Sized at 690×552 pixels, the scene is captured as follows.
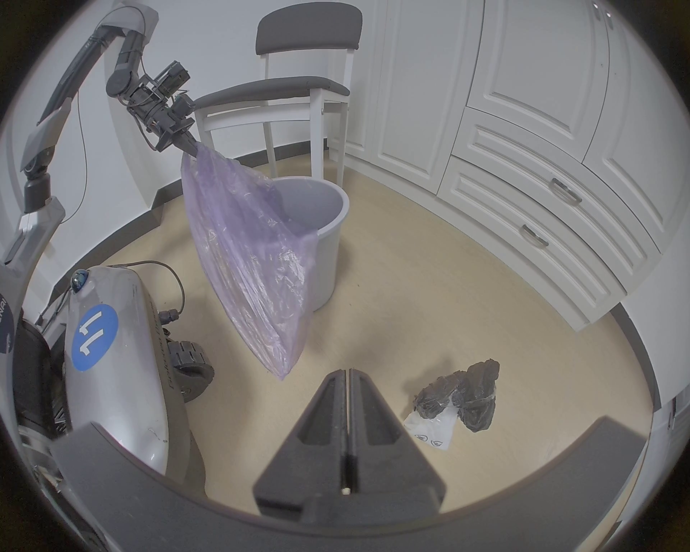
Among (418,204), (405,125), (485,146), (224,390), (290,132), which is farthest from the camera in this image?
(290,132)

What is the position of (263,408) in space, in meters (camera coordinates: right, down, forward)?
(-0.156, 0.251, 0.291)

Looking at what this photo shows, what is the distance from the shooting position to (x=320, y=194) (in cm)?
36.6

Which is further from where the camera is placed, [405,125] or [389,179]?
[389,179]

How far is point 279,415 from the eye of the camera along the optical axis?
286 mm

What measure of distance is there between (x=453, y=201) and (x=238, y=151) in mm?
1223

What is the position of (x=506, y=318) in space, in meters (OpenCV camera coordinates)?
(0.475, 0.124, 0.436)

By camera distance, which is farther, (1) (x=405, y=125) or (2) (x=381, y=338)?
(1) (x=405, y=125)

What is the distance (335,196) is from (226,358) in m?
0.408

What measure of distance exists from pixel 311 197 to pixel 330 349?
1.069 ft

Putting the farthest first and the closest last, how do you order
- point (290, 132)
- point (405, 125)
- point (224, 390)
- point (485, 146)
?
point (290, 132) > point (405, 125) > point (485, 146) > point (224, 390)

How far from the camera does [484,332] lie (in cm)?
40.9

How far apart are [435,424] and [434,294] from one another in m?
0.328

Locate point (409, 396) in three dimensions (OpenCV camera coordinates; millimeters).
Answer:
(128, 238, 319)

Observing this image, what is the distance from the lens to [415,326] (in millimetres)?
419

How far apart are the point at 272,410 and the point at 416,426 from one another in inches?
10.27

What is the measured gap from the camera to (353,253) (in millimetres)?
565

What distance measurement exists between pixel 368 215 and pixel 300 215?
358 mm

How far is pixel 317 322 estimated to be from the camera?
416 mm

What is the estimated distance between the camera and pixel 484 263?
1.884 feet

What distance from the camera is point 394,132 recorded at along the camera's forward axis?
2.222 ft

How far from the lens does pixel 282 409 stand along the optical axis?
295 millimetres
